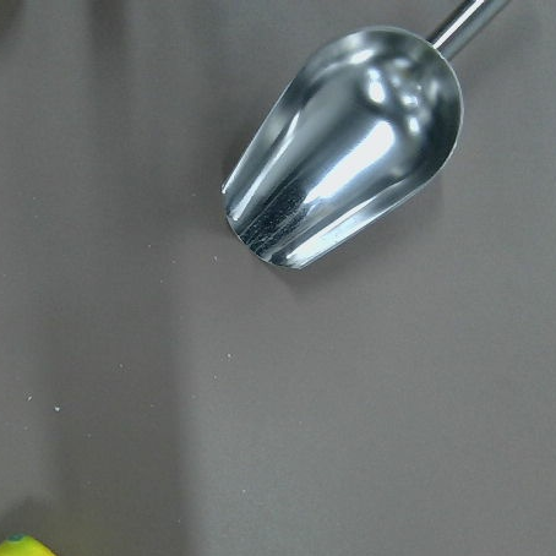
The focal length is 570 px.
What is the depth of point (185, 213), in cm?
36.2
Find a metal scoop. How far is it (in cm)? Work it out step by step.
Location: (364, 127)
Opposite edges: (303, 66), (437, 171)
Size in the image = sqrt((437 - 303)**2 + (171 - 66)**2) = 170 px
Actual size ~ 9.7 cm
Depth = focal length * actual size / size in the image = 570 * 9.7 / 170 = 32.5 cm
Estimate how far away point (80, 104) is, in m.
0.368
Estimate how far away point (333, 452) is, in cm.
35.4
